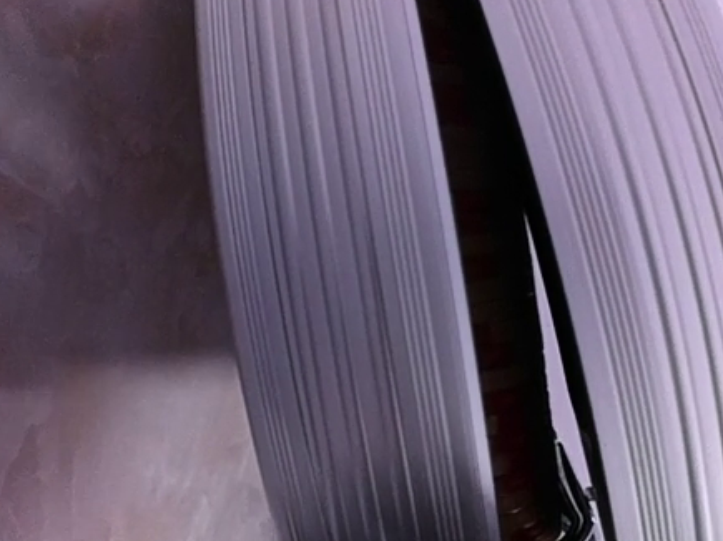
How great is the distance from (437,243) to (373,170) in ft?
0.04

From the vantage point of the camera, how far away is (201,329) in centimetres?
14.4

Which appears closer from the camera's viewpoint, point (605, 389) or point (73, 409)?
point (605, 389)

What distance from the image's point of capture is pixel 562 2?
0.07 metres

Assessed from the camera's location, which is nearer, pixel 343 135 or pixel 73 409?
pixel 343 135

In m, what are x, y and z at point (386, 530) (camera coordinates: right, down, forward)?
(0.003, 0.034, 0.072)

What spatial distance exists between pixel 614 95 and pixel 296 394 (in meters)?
0.06

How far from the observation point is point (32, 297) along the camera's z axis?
88 mm

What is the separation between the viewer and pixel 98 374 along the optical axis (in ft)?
0.35

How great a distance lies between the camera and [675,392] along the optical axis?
67mm

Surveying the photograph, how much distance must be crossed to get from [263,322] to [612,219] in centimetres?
4.6

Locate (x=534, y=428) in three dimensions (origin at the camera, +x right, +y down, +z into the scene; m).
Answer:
(0.026, 0.024, 0.085)

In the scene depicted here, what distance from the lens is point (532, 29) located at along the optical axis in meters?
0.07

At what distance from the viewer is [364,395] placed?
0.236ft

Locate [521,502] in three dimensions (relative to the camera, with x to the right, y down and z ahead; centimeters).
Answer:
(2.4, 3.6, 8.3)

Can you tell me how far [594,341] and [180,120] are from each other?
98mm

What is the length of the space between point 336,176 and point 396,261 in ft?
0.04

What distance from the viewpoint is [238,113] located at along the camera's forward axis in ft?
0.25

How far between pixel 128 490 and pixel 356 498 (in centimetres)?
7.0

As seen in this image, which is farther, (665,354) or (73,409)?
(73,409)

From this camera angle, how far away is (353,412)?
72 mm
